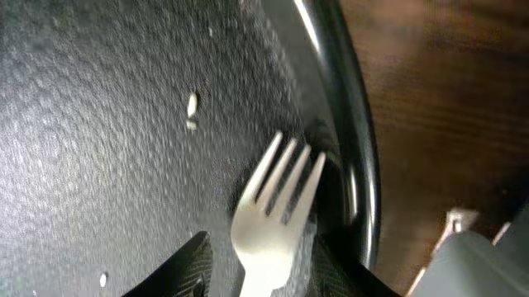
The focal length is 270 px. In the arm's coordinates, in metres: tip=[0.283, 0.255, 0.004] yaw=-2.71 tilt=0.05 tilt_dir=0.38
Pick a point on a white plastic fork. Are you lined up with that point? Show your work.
White plastic fork: at (269, 223)
Where the gripper would land: (261, 246)
Offset right in the picture ≈ 0.002 m
Offset up in the picture ≈ 0.009 m
Picture right, in the arm's axes = (cos(yaw), sin(yaw)) = (cos(-2.71), sin(-2.71)) = (-0.908, -0.418)
Picture up, in the arm's axes = (-sin(yaw), cos(yaw)) = (0.418, -0.908)
Move = offset right × picture right + offset up × picture up = 0.002 × (-0.908, -0.418) + 0.009 × (0.418, -0.908) = (0.002, -0.009) m
New position = tip + move = (0.283, 0.255) + (0.002, -0.009) = (0.285, 0.246) m
Distance to move = √(0.002² + (-0.009)²) = 0.009 m
Lined up (within 0.02 m)? 0.009 < 0.02, so yes
